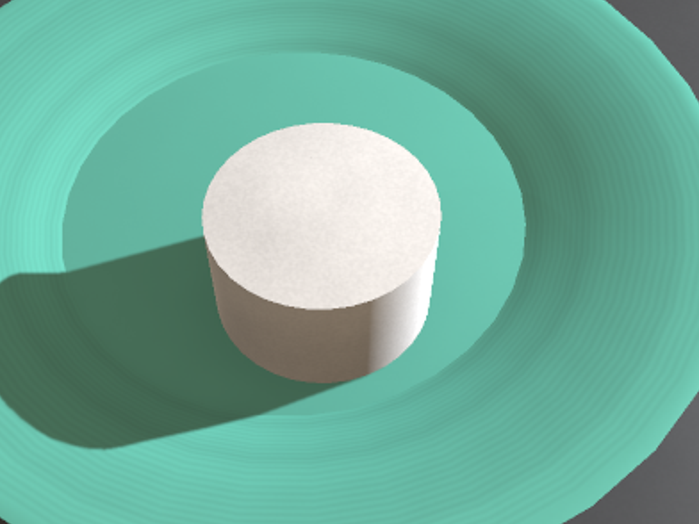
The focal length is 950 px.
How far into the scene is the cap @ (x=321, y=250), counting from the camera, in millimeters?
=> The camera is 173 millimeters from the cap @ (x=321, y=250).
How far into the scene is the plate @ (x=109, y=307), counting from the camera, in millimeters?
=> The camera is 197 millimeters from the plate @ (x=109, y=307).
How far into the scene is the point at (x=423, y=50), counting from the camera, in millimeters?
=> The camera is 239 millimeters from the point at (x=423, y=50).
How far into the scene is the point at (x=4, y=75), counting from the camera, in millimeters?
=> The camera is 223 millimeters from the point at (x=4, y=75).
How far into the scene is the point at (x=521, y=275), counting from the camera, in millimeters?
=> The camera is 202 millimeters from the point at (x=521, y=275).
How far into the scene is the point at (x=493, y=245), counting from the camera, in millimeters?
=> The camera is 207 millimeters from the point at (x=493, y=245).
